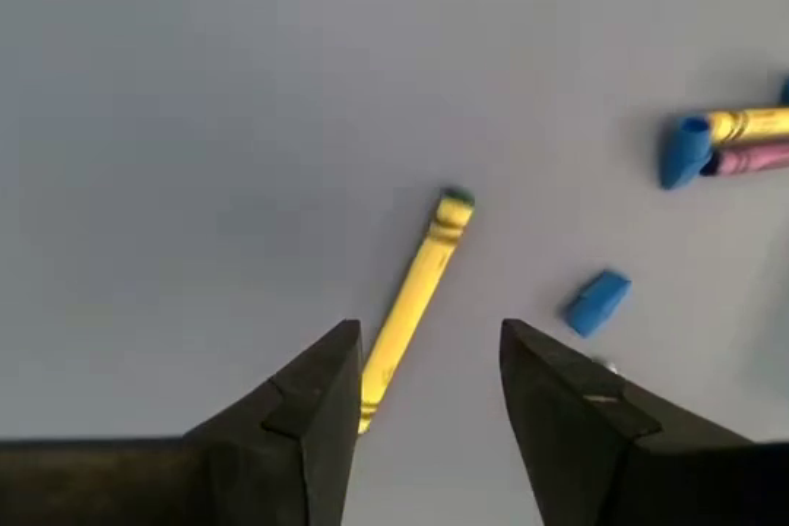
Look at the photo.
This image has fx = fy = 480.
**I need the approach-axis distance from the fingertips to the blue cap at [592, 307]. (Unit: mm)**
46 millimetres

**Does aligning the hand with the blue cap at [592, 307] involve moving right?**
Yes

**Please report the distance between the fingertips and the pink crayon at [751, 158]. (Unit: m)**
0.124 metres

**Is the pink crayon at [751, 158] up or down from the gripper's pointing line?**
Up

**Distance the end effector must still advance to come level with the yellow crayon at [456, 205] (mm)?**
28 millimetres

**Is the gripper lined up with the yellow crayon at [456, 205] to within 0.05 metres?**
Yes

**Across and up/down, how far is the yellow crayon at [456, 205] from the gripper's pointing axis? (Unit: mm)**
7 millimetres to the right, then 25 millimetres up

